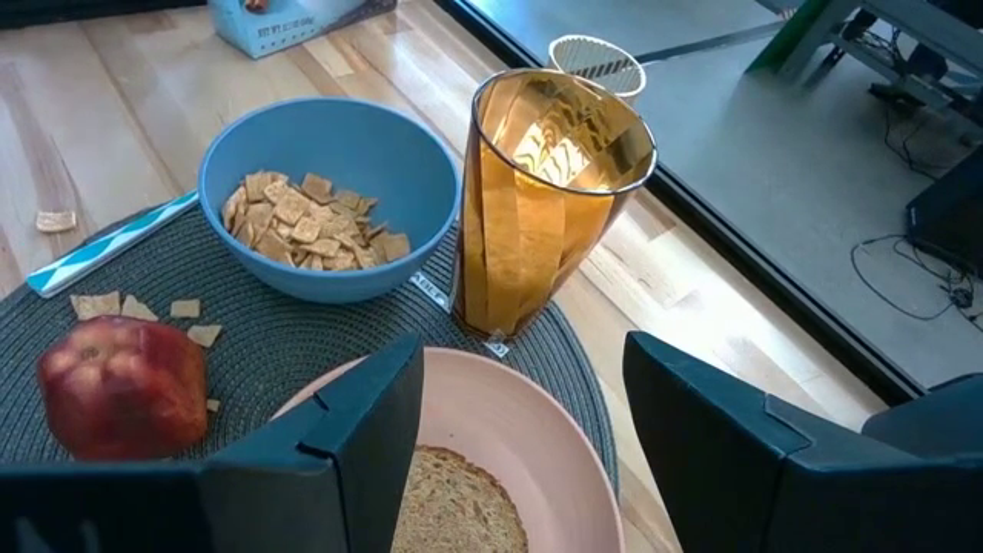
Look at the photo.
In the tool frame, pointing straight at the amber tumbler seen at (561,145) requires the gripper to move up.
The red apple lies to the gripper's left.
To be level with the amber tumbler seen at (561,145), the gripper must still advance 0.183m.
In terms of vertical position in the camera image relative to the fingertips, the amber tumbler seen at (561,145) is further up.
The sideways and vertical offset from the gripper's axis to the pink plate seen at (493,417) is 0.009m to the left and 0.130m down.
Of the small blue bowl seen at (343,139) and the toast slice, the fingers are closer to the toast slice.
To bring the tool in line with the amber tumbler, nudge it right.
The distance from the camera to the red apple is 0.203m.
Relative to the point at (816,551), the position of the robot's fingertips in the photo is higher.
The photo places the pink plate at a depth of 0.301m.
